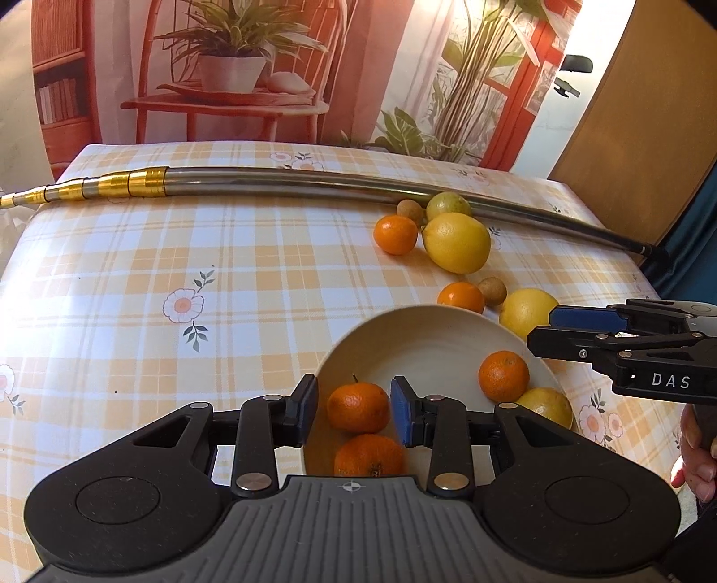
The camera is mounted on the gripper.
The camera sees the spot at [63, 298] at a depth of 19.2 centimeters.
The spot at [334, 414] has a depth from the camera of 17.0 centimeters.
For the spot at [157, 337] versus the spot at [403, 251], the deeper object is the spot at [403, 251].
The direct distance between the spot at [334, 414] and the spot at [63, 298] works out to 22.8 centimeters.
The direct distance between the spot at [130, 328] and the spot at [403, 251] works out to 23.1 centimeters.
